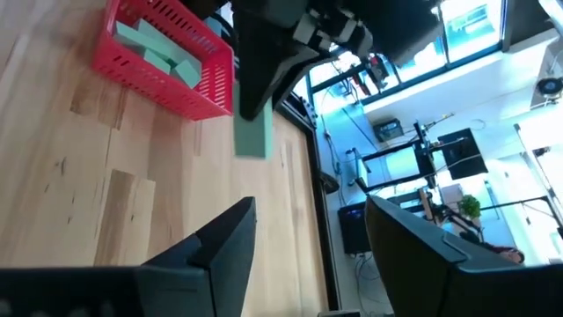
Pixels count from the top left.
What distance is the spot at (307, 293) from the camera at? Report lengths in m.
0.468m
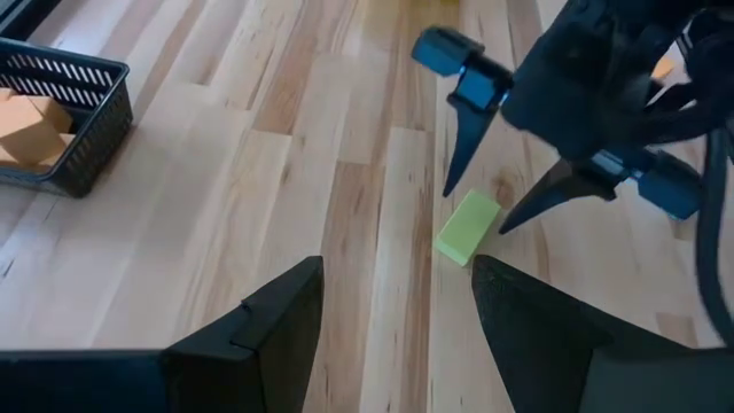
What distance is the spot at (572, 207) from the camera at? Report lengths in m.
0.335m
